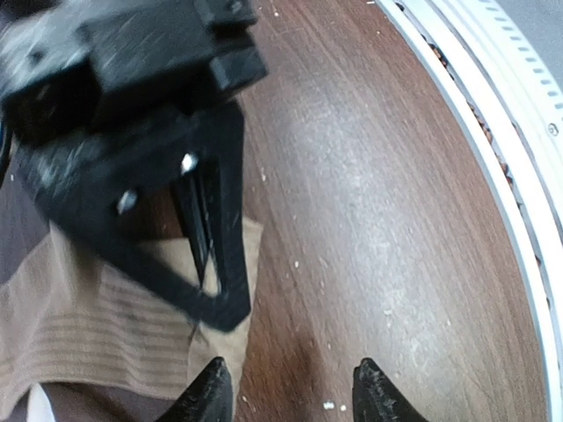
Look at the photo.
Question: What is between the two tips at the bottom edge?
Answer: Nothing, just the brown surface

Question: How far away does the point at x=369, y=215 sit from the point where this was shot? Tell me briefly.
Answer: Around 13.5 centimeters.

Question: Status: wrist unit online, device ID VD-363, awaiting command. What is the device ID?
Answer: The device ID is VD-363.

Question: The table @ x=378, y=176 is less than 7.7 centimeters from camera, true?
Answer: no

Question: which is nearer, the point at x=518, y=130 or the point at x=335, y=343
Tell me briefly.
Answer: Should be the point at x=335, y=343.

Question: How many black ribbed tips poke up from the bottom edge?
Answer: Two

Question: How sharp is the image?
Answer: The image is somewhat soft, with the black part at the upper left looking blurry.

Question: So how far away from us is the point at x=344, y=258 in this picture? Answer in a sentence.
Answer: It's about 13.1 centimeters away.

